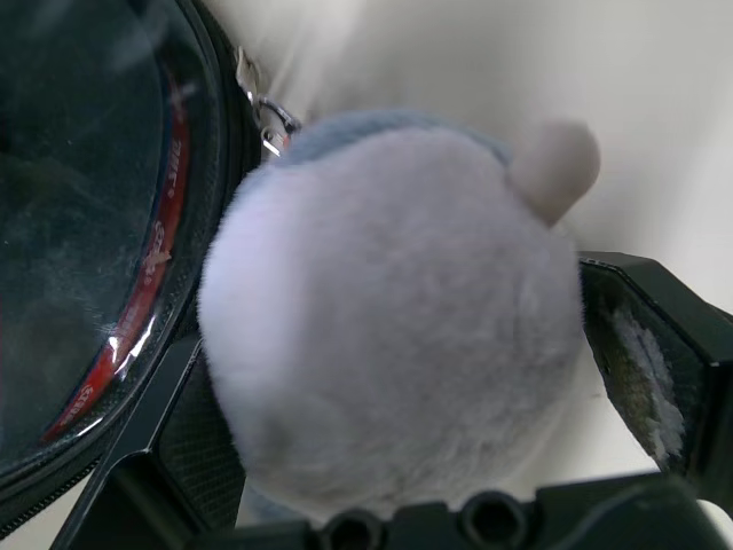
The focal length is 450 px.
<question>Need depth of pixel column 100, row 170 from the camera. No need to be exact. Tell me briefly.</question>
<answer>Approximately 11cm.</answer>
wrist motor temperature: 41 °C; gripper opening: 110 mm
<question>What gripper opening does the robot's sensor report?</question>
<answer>The reported gripper opening is 110 mm.</answer>
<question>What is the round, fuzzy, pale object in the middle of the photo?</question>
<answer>It is a small plush toy.</answer>
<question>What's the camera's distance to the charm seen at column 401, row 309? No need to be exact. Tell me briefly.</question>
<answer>Looks like 7cm.</answer>
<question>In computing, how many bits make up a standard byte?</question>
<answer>Eight bits</answer>
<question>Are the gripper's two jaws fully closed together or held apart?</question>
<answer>Held apart</answer>
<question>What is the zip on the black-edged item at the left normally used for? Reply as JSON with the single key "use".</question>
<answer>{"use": "opening and closing a case or bag"}</answer>
